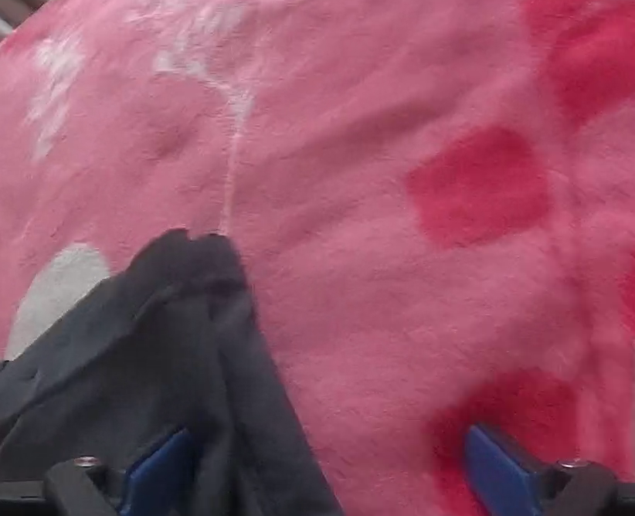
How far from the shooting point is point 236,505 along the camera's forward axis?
13.4 cm

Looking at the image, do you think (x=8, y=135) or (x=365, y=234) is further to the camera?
(x=8, y=135)

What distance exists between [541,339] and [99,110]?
0.28m

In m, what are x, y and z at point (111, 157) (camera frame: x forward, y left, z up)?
(0.294, 0.110, 0.055)

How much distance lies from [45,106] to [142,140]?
0.15m

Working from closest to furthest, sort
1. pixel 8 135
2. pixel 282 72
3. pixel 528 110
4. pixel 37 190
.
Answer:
pixel 528 110 < pixel 282 72 < pixel 37 190 < pixel 8 135

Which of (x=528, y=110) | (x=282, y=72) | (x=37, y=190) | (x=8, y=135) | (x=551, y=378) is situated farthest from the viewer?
(x=8, y=135)

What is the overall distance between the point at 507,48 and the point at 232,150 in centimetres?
11.9

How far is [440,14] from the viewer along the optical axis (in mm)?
208

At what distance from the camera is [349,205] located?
19.7 cm

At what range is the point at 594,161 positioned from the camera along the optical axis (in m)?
0.15

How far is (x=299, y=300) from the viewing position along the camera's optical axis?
0.629ft

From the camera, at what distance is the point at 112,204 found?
276 millimetres

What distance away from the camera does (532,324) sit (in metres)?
0.15

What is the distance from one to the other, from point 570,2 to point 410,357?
137mm

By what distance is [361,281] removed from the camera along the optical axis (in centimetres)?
18.3

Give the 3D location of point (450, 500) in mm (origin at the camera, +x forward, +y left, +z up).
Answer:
(139, -35, -63)

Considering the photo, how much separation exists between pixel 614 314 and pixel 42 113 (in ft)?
1.27

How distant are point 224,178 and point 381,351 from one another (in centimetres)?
10.7

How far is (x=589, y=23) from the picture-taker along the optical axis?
0.17 meters

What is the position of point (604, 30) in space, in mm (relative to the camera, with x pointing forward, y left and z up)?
(166, -95, 78)

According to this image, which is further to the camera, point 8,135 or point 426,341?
point 8,135

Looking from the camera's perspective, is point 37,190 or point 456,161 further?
point 37,190
